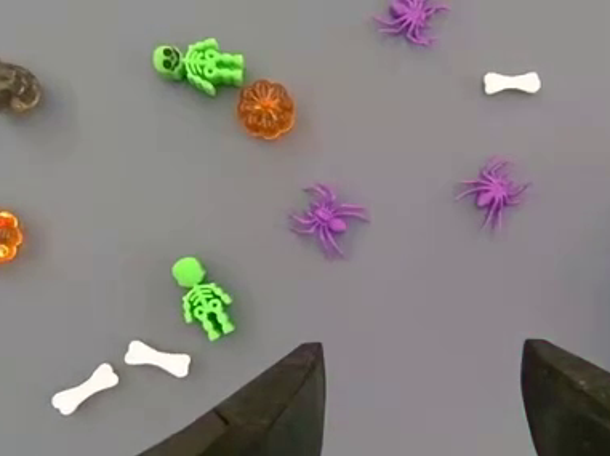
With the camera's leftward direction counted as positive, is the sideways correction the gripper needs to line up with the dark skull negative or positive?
positive

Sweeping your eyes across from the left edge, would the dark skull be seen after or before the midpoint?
before

